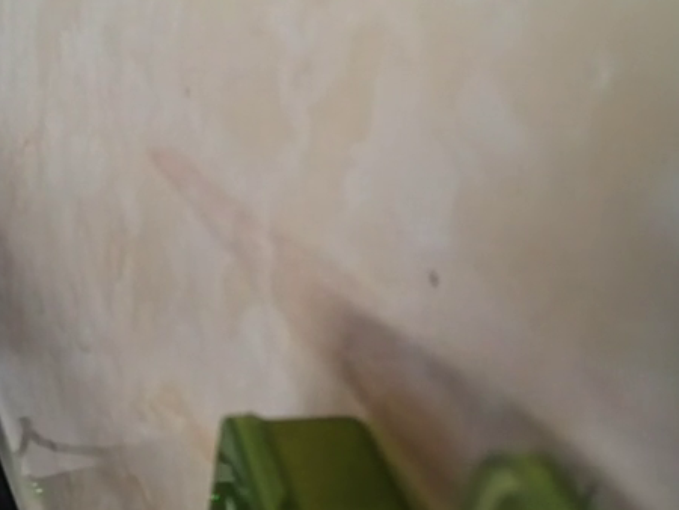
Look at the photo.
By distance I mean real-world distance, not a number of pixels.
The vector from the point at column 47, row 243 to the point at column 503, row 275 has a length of 25.0 cm.
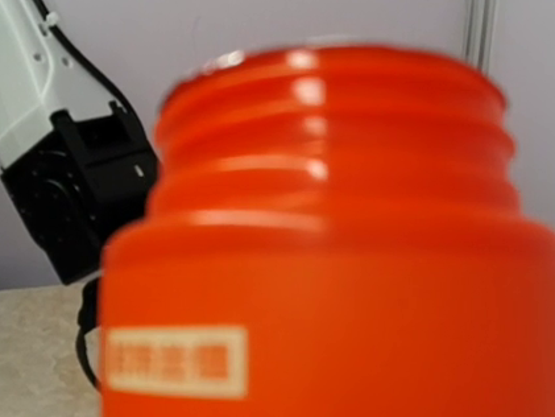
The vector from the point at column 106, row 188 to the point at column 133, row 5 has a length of 47.3 cm.
